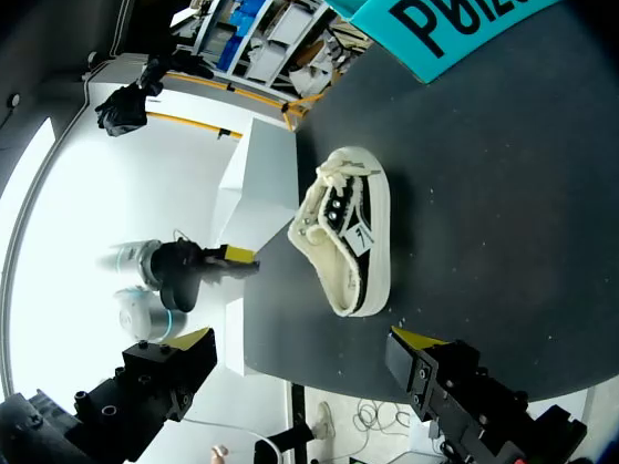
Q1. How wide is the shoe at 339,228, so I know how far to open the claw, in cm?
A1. 13.5 cm.

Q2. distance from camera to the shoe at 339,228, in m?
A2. 0.270 m.

